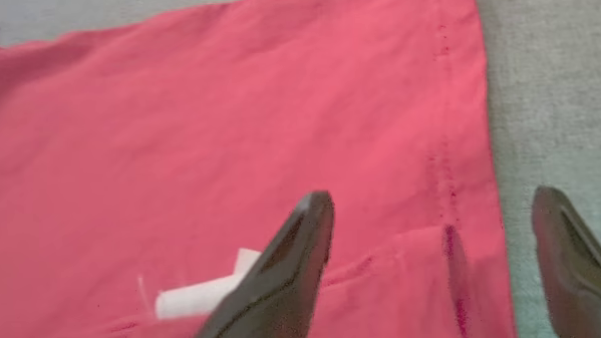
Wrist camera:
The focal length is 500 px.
Camera-to-spot at pixel (444, 199) range?

12.8 cm.

Kindly provide the distance between the spot at pixel (158, 146) and the spot at pixel (550, 221).

13.9 cm.

Compute the depth of the spot at pixel (158, 146) in camera coordinates.

18.7 cm.

For this image, determine the depth of the spot at pixel (554, 164).

12.7 cm.

